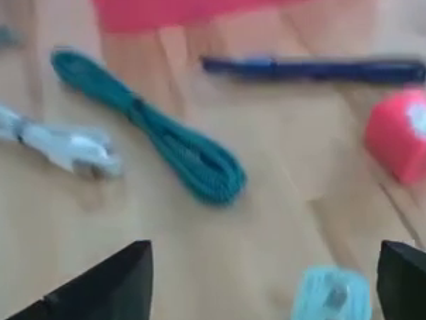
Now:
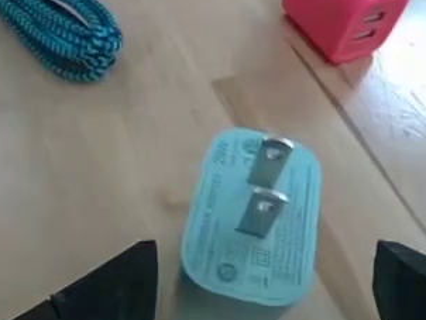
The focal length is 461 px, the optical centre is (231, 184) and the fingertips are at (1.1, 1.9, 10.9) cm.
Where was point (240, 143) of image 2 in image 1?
[321, 278]
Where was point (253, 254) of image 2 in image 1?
out of view
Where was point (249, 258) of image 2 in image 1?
out of view
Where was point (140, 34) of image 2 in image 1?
[258, 167]
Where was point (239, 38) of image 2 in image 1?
[328, 166]
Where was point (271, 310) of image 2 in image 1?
out of view
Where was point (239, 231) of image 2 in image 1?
out of view
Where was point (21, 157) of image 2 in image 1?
[182, 264]
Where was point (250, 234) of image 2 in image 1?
out of view
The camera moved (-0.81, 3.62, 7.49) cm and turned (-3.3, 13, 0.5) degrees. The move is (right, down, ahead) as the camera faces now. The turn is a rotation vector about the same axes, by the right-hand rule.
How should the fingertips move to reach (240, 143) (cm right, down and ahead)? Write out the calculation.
Match in image 1: (321, 278)
Lens distortion: small
Without the rotation = (321, 278) rotated by (3.3, -13, -0.5) degrees = (216, 249)
Parallax in y = 249 − 143 = 106 px
Pixels from centre = 249 − 184 = 65 px
Depth = (focal length × move down − pixels from centre × move ahead) ÷ parallax = (461 × 3.62 − 65 × 7.49) ÷ 106 = (1668.82 − 486.85) ÷ 106 = 1181.97 ÷ 106 = 11.2 cm
Right of the camera = (x − centre x) × depth ÷ focal length = (240 − 231) × 11.2 ÷ 461 = 0.2 cm
Down from the camera = (y − centre y) × depth ÷ focal length = (143 − 184) × 11.2 ÷ 461 = -1.0 cm
Offset = (right, down, depth) − fingertips = (0.2, -1.0, 11.2) − (1.1, 1.9, 10.9) = (-0.9, -2.9, 0.3) cm
Would closing now pinch that exact spot? no
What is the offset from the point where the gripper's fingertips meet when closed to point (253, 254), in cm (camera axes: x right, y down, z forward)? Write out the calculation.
Match in image 1: out of view, so can't triangulate
Depth by eye ≈ 9.6 cm
Right of the camera = (x − centre x) × depth ÷ focal length = (253 − 231) × 9.6 ÷ 461 = 0.5 cm
Down from the camera = (y − centre y) × depth ÷ focal length = (254 − 184) × 9.6 ÷ 461 = 1.5 cm
Offset = (right, down, depth) − fingertips = (0.5, 1.5, 9.6) − (1.1, 1.9, 10.9) = (-0.6, -0.4, -1.3) cm
Would closing now pinch that exact spot? yes
